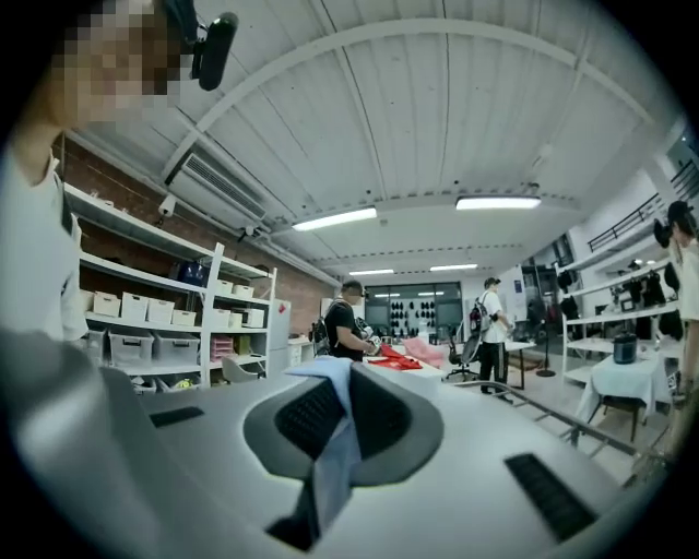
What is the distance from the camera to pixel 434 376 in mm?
1114

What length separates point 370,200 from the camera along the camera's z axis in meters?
2.226

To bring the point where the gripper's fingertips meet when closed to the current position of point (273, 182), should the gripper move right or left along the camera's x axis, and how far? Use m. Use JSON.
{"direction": "left", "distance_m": 1.035}

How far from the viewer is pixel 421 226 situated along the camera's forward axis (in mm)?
2802

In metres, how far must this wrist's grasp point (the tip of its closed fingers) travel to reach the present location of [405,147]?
1.988

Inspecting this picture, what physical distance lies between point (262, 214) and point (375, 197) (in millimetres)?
1653

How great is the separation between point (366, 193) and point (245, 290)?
2173mm

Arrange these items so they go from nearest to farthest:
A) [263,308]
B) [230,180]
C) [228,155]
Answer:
[228,155] < [230,180] < [263,308]

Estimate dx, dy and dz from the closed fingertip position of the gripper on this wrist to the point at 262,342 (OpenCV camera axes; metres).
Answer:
(-1.432, 0.912, 2.218)

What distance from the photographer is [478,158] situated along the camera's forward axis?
131.3 cm

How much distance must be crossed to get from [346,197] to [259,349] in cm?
270.6

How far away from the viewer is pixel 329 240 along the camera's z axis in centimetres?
348.7

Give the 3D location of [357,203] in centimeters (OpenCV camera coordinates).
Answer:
(6.1, -115.3, 229.5)

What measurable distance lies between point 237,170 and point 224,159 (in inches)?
8.55

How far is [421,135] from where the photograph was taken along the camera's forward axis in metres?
1.216

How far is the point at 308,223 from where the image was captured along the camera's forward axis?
220.3 centimetres

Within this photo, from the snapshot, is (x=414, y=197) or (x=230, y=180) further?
(x=414, y=197)

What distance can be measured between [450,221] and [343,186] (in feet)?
6.322

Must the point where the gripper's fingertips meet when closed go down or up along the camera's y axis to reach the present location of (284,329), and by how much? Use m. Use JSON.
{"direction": "down", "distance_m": 0.800}

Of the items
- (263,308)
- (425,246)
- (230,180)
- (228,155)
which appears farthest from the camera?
(425,246)

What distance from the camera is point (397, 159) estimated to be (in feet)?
5.040

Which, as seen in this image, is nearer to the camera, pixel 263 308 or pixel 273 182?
pixel 273 182

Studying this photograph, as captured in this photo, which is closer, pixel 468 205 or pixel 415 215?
pixel 468 205

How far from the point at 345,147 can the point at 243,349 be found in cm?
302.7

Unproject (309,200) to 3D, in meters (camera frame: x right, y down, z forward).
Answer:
(-0.644, -1.191, 2.224)

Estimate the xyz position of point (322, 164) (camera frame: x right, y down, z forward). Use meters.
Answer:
(-0.349, -1.326, 1.612)

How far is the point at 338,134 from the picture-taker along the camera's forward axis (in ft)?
4.137
